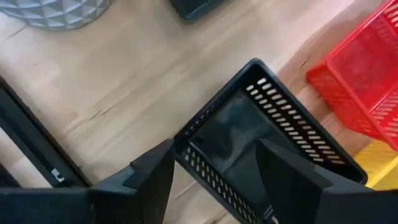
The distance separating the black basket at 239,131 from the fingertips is 13.7 cm.
